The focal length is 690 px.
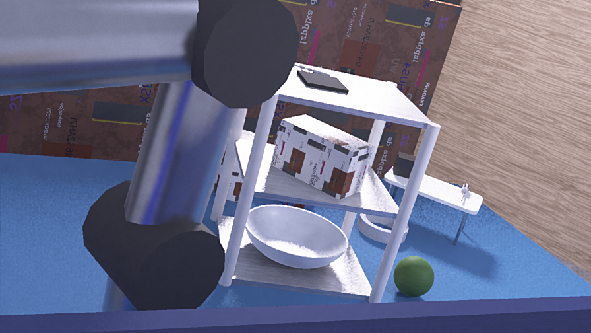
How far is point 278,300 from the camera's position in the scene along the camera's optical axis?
1.030 meters

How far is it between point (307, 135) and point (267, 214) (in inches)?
8.34

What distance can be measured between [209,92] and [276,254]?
0.512 metres

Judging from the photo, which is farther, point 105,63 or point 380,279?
point 380,279

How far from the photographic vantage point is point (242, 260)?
3.588ft

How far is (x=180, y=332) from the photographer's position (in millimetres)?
444

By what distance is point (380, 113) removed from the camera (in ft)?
3.195

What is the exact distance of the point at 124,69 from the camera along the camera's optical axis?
55.7 cm

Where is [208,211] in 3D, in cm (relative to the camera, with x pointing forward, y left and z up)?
(124.3, 15.6, -8.1)

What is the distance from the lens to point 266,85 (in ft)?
2.071

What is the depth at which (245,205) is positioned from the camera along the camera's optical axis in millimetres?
981

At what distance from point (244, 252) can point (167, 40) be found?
60.4 cm

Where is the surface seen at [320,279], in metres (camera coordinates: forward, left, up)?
(1.102, -0.041, -0.180)

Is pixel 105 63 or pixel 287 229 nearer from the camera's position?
pixel 105 63

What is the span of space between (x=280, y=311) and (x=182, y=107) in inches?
8.91

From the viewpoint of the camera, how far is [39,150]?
4.922ft

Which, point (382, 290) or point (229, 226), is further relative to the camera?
point (229, 226)
